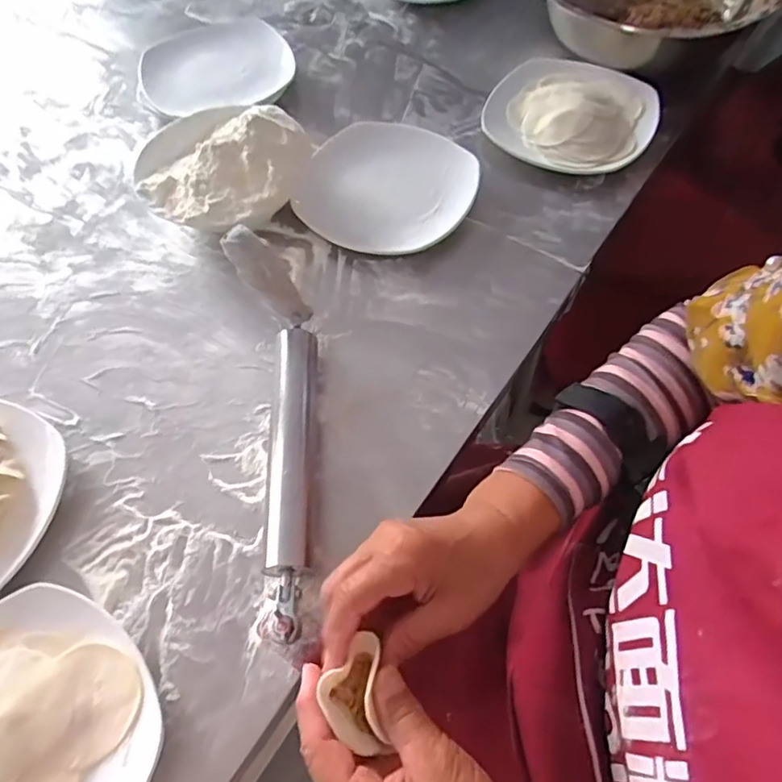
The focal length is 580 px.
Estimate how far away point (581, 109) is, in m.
0.655
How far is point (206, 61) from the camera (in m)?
0.721
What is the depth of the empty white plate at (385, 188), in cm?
61.1
